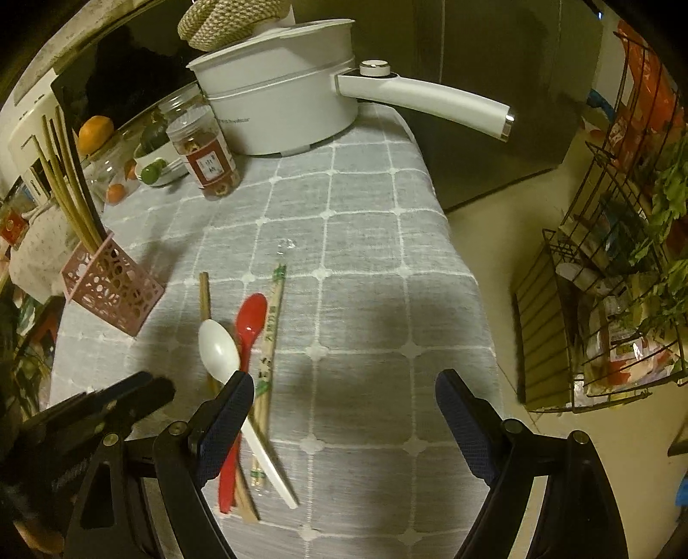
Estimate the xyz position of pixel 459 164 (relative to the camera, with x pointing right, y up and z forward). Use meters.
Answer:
(0.258, 0.314, 0.502)

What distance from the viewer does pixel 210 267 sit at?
9.70 inches

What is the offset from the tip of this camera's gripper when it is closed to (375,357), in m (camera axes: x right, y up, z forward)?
(0.020, -0.004, 0.059)

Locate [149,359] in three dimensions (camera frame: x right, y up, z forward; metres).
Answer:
(-0.195, -0.056, 0.206)

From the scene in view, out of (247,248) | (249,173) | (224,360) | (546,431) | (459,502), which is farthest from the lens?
(546,431)

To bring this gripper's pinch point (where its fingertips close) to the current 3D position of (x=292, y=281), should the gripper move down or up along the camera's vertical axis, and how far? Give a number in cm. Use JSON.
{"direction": "up", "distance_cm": 5.5}

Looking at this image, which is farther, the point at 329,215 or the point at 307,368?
the point at 329,215

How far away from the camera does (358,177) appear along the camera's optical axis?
277mm

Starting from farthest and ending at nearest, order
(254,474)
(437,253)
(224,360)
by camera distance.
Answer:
1. (437,253)
2. (224,360)
3. (254,474)

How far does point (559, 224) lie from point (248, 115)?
34.68 inches

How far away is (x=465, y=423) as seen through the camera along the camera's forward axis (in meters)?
0.079

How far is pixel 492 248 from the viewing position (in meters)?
0.588

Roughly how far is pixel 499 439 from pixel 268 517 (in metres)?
0.172

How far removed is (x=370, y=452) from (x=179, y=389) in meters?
0.167

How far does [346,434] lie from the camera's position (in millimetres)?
166

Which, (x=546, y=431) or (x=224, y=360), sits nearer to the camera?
(x=224, y=360)

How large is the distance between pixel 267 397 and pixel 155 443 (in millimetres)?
126

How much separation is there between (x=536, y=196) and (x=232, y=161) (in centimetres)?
89.8

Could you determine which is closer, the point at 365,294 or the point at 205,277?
the point at 365,294

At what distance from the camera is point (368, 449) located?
0.159 m

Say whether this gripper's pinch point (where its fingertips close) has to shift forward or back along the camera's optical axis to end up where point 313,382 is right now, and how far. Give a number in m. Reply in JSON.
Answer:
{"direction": "forward", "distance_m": 0.056}

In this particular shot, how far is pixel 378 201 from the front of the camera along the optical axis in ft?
0.840

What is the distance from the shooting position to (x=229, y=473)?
151mm

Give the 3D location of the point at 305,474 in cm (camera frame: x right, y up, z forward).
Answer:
(-2.8, -12.0, 15.4)

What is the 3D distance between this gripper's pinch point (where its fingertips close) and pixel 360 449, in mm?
70

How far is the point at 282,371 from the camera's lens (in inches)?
7.53

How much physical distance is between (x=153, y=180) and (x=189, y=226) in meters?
0.109
